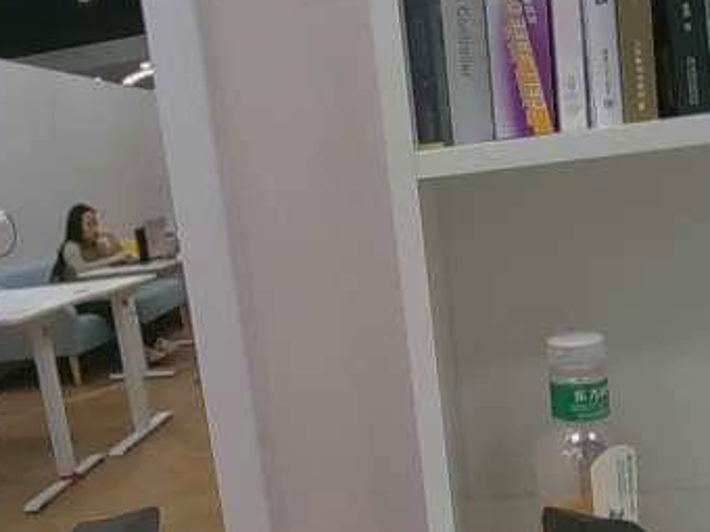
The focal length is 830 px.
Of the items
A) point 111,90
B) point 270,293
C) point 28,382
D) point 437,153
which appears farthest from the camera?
point 111,90

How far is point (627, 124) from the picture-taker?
563 mm

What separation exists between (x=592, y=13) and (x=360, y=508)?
20.47 inches

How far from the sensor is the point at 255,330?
32.78 inches

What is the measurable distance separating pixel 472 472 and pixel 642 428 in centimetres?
16.5

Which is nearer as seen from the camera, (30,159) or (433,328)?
(433,328)

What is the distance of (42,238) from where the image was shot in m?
5.778

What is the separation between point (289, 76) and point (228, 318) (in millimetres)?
244

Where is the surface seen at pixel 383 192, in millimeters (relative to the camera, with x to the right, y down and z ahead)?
(26, -68, 791)

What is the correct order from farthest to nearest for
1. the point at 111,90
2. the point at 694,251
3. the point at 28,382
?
the point at 111,90, the point at 28,382, the point at 694,251

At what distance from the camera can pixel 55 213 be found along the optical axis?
5.966 m

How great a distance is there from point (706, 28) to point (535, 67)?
110mm

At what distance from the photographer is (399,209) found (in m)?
0.547

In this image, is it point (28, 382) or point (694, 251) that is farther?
point (28, 382)

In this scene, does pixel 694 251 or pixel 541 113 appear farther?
pixel 694 251

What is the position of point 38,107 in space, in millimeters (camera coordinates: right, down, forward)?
(-2318, -1156, 5997)

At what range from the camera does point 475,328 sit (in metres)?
0.793

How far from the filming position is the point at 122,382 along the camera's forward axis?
4.924 meters

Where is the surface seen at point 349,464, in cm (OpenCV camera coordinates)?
(-0.6, 20.5, 83.3)

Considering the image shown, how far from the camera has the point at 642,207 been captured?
29.88 inches

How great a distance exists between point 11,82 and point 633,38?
19.357ft

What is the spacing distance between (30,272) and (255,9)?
4442mm

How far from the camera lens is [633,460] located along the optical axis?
576 mm
